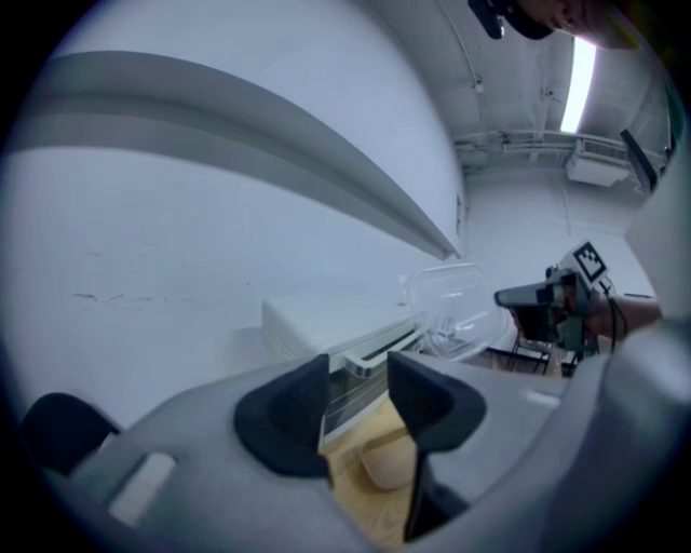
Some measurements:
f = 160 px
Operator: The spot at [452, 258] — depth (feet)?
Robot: 7.0 feet
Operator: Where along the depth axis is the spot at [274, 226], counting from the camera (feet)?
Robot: 1.6 feet
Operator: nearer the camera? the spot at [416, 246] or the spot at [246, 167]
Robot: the spot at [246, 167]
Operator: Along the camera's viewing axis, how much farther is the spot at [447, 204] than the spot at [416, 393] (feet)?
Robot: 4.1 feet
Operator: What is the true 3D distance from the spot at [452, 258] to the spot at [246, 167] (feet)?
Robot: 8.3 feet
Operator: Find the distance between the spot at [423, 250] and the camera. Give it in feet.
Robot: 4.7 feet
